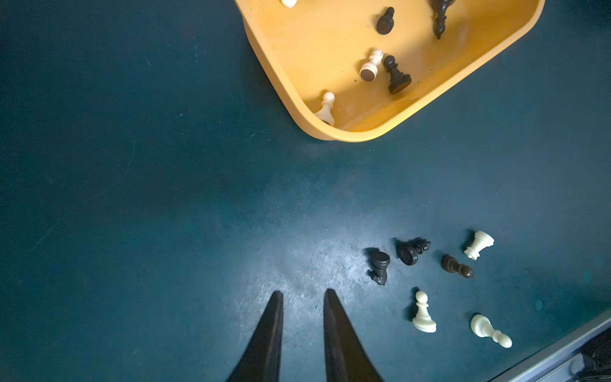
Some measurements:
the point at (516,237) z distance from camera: 25 cm.
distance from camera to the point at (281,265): 20 cm.
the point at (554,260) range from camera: 26 cm.
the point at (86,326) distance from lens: 17 cm.
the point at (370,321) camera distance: 21 cm.
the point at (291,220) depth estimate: 20 cm.
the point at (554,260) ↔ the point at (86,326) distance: 49 cm.
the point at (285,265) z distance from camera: 20 cm.
